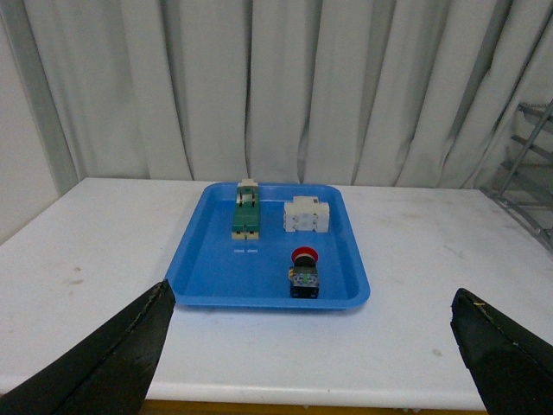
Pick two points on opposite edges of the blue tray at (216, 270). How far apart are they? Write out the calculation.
True size ~ 26.0 cm
Opposite edges: (179, 244), (356, 247)
Size in pixels = sqrt((356 - 179)**2 + (247 - 244)**2) = 177 px
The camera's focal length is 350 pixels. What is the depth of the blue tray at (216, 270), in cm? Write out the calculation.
Distance = focal length * true size / size in pixels = 350 * 26.0 / 177 = 51.4 cm
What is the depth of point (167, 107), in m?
0.66
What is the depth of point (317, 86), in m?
0.62
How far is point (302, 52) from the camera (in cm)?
58.8
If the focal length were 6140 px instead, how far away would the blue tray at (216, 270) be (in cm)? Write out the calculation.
Distance = focal length * true size / size in pixels = 6140 * 26.0 / 177 = 901.9 cm
